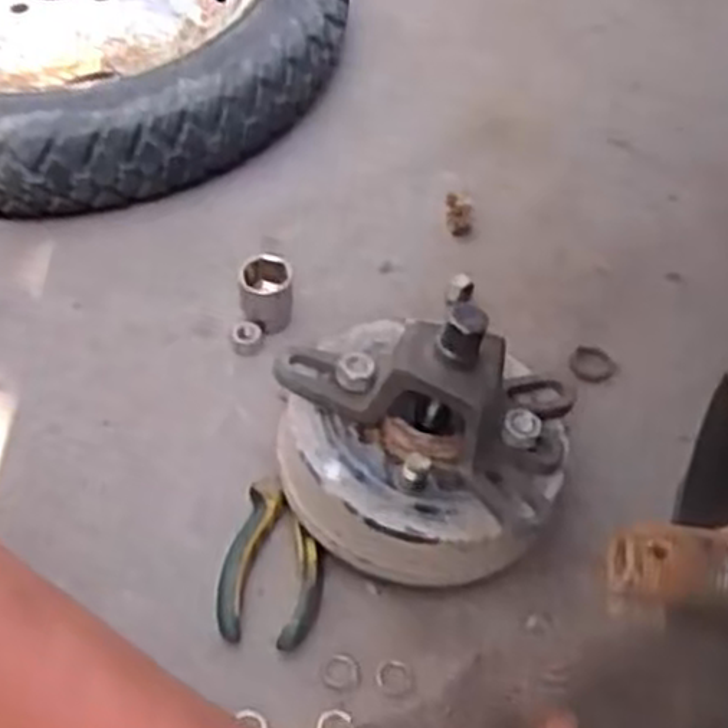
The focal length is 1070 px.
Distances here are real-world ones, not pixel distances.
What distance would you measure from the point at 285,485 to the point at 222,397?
0.114 metres

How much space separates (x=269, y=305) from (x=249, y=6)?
30.1cm

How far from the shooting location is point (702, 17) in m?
1.070

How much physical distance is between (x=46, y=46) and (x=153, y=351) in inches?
12.94

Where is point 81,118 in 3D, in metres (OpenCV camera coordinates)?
(-0.209, -0.181, 0.783)

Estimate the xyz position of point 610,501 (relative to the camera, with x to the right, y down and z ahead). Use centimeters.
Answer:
(15.5, 8.7, 68.6)

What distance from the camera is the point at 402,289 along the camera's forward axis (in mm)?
797

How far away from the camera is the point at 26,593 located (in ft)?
1.088

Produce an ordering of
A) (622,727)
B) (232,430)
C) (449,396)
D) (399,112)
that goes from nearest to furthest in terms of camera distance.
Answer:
(622,727), (449,396), (232,430), (399,112)

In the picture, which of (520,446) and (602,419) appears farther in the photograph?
(602,419)

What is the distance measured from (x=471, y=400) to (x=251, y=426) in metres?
0.176

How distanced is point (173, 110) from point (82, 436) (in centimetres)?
26.4

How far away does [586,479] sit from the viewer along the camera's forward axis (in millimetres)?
700

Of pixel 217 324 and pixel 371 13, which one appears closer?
pixel 217 324

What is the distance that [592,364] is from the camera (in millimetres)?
751

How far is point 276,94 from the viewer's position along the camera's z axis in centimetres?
85.7

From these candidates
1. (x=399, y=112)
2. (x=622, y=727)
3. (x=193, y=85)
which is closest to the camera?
(x=622, y=727)

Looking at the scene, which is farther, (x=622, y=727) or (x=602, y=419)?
(x=602, y=419)

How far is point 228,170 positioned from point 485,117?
239 millimetres

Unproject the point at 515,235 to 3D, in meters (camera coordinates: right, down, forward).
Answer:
(0.116, -0.099, 0.844)

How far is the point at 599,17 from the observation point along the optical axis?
3.466 ft

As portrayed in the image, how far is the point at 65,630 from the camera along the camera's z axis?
0.321 metres

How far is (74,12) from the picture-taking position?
0.934 m
